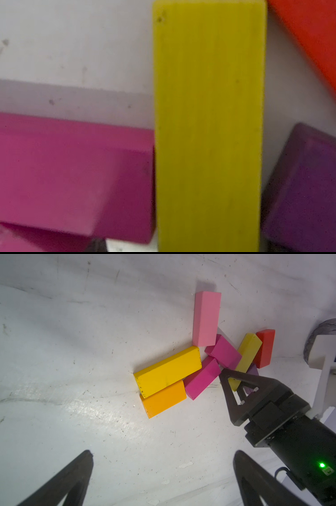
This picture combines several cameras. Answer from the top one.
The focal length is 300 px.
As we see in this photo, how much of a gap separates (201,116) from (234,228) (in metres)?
0.030

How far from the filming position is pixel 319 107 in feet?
0.287

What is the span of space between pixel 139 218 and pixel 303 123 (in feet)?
0.181

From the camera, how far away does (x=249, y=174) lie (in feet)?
0.260

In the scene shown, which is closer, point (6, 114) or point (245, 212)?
point (245, 212)

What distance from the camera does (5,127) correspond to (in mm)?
96

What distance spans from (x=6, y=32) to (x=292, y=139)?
0.096 metres

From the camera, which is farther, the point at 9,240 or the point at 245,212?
the point at 9,240

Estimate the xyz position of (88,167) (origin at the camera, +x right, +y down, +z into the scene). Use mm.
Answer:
(-23, 11, 91)

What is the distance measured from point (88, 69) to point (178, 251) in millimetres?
58

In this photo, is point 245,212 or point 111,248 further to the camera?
point 111,248

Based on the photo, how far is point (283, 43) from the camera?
8.4cm

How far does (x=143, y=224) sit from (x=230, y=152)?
0.034m

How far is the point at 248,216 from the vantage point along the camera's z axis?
0.271ft

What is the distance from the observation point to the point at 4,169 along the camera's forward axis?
0.097m

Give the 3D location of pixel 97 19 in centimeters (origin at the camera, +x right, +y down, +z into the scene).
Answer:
(-2.2, -3.1, 9.2)

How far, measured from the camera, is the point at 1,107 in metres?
0.108

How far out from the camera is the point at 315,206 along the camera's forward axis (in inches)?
3.24

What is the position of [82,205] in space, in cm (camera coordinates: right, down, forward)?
(-2.5, 2.1, 9.5)

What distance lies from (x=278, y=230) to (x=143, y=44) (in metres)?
0.063

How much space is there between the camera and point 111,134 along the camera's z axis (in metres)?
0.093
